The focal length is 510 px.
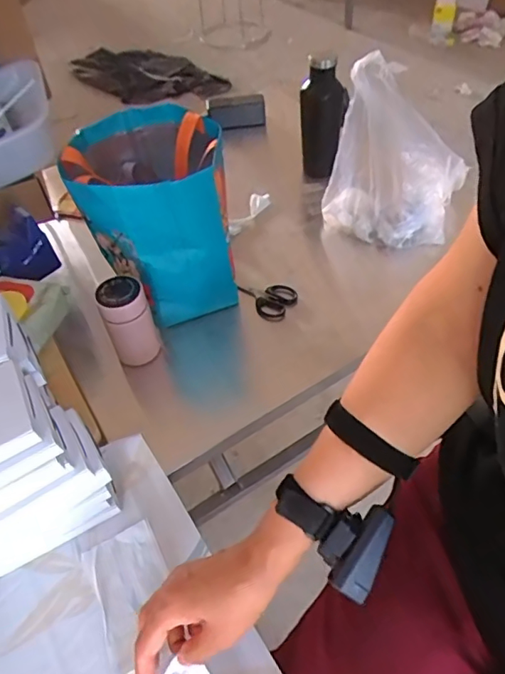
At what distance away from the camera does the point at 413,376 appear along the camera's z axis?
14.87 inches

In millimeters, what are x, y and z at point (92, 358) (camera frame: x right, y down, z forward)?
(-262, 34, 838)

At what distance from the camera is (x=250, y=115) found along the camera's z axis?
1.21m

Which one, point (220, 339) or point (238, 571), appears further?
point (220, 339)

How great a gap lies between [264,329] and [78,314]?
0.31 meters

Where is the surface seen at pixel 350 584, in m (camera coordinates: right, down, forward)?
(0.072, 0.183, 0.378)

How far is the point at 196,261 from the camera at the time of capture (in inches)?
28.88

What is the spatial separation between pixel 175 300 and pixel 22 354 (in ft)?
1.05

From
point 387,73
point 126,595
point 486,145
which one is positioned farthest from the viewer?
point 387,73

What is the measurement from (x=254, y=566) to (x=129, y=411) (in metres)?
0.51

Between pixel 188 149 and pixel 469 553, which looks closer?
pixel 469 553

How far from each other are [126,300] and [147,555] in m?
0.31

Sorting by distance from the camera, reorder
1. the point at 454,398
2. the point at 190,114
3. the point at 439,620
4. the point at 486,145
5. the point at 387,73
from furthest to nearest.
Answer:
the point at 387,73
the point at 190,114
the point at 439,620
the point at 454,398
the point at 486,145

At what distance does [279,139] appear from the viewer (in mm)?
1270

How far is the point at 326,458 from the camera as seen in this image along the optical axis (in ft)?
1.32

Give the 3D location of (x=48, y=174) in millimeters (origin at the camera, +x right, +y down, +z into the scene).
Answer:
(-425, -338, 1063)

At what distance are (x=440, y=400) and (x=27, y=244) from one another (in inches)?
25.78

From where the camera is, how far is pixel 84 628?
483 mm

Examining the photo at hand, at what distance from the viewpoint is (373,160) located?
2.764 feet

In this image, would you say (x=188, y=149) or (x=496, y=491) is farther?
(x=188, y=149)

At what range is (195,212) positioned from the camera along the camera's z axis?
2.211ft

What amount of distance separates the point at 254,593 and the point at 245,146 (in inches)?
41.06

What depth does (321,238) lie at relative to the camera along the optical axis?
93.1 centimetres
